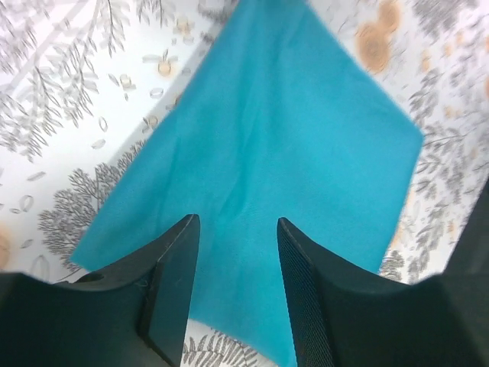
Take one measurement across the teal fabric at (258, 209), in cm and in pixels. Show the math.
True size: about 22.0 cm
Edge pixels: (190, 312), (356, 65)
Apparent size = sqrt((356 - 190)^2 + (312 - 65)^2) = 298 px
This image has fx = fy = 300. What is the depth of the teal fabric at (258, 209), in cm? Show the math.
Distance = focal length * true size / apparent size = 300 * 22.0 / 298 = 22.1 cm
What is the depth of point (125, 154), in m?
0.183
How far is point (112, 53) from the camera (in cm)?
17.9
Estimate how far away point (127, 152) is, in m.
0.184
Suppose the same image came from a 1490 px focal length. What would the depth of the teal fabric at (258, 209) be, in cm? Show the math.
Distance = focal length * true size / apparent size = 1490 * 22.0 / 298 = 110.0 cm
